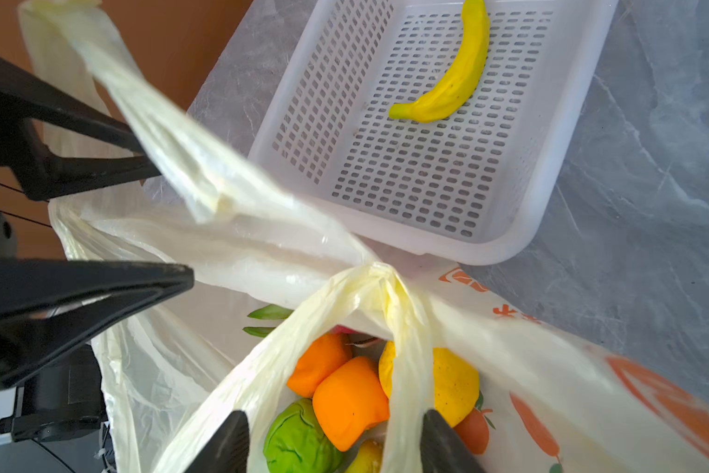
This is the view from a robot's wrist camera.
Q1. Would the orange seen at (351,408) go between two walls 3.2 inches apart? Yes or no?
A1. yes

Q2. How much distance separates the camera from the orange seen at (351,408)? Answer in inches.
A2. 10.0 inches

